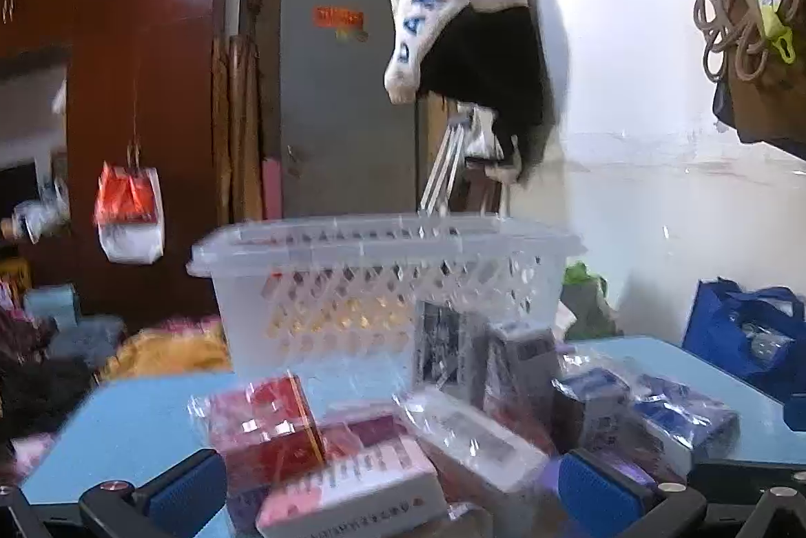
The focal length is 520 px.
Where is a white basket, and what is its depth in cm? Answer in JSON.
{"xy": [306, 291], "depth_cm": 33.1}
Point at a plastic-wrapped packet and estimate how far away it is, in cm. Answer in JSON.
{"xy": [486, 465], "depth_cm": 20.6}
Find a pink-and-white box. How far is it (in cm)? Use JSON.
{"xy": [378, 493], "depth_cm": 18.8}
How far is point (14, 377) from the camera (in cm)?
91.5
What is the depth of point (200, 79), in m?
2.132
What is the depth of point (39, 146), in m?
2.351
